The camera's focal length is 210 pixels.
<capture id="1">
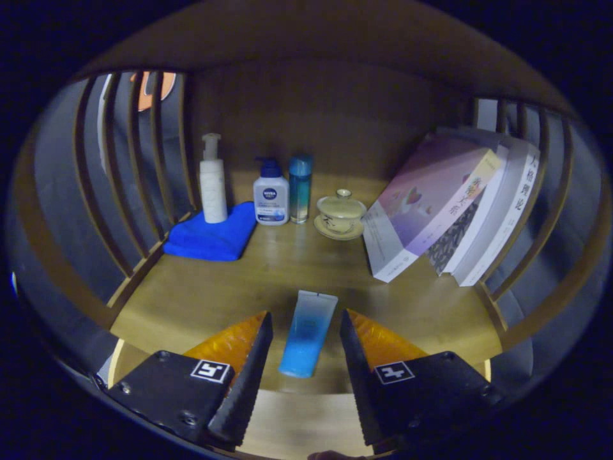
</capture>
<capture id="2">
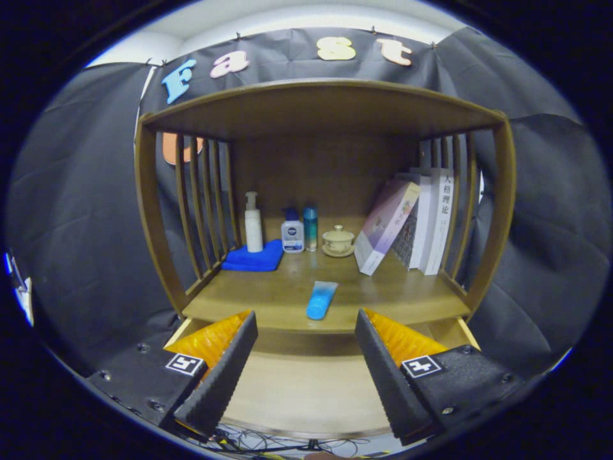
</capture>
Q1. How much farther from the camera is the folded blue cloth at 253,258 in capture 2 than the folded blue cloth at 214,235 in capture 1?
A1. 18.1 centimeters.

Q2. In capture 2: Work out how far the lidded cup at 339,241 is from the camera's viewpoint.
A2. 50.2 centimeters.

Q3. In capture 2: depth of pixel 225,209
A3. 53.8 centimeters.

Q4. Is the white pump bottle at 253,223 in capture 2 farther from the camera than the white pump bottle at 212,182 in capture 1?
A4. Yes.

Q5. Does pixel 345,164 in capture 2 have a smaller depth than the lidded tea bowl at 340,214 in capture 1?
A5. No.

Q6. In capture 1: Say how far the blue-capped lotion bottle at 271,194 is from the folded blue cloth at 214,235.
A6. 12.0 centimeters.

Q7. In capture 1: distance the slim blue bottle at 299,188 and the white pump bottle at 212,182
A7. 15.3 centimeters.

